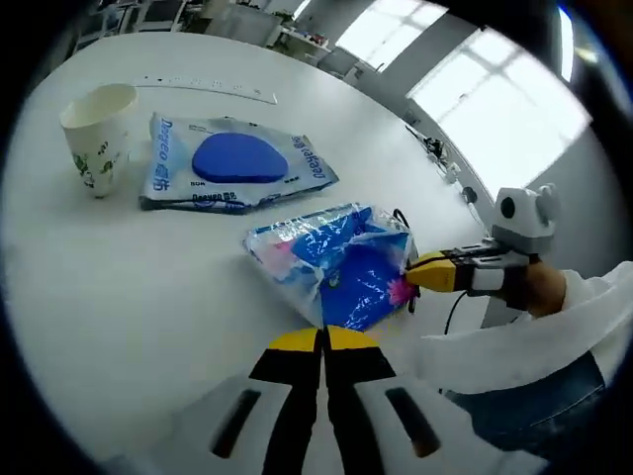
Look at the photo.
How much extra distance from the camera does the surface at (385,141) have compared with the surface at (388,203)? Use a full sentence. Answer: Compared with the surface at (388,203), the surface at (385,141) is farther from the lens by 223 millimeters.
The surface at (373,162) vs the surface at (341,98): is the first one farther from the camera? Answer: no
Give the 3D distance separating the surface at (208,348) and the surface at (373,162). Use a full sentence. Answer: In the real scene, the surface at (208,348) and the surface at (373,162) are separated by 428 millimeters, point to point.
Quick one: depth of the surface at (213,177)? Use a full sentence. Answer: The camera is separated from the surface at (213,177) by 170 millimeters.
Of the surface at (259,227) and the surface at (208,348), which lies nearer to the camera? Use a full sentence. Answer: Comparing the surface at (259,227) with the surface at (208,348), the nearer to the camera is the surface at (208,348).
